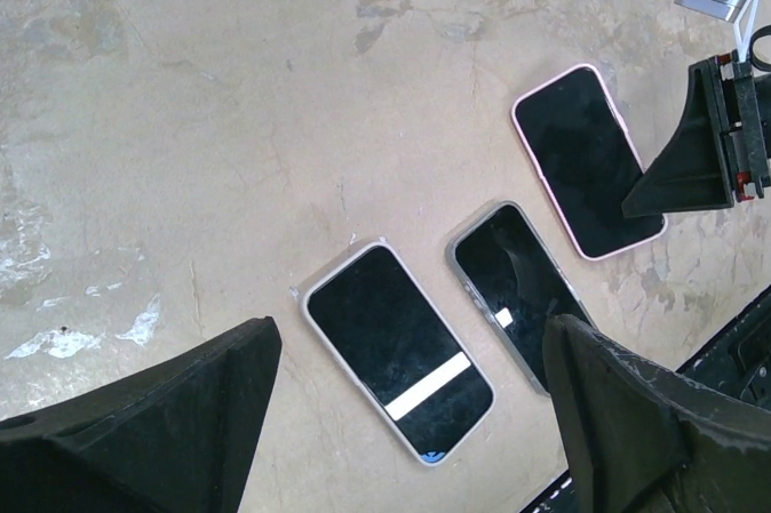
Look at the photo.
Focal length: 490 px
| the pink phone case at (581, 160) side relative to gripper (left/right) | Right. |
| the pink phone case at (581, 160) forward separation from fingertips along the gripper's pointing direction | 10 inches. |
